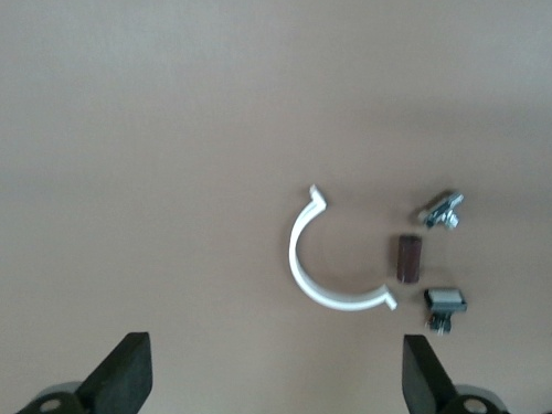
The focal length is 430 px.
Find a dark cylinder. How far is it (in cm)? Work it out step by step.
Location: (409, 242)
Endpoints: (407, 283), (410, 235)
Apparent size = √((410 - 407)² + (283 - 235)²) = 48 px
Real size ≈ 6.5 cm
Distance = focal length · real size / apparent size = 430 · 6.5 / 48 = 58.2 cm
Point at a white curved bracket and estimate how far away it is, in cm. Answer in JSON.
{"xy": [338, 301], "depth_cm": 58.4}
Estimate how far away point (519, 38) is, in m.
0.501
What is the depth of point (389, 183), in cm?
55.4
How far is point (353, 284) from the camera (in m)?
0.596
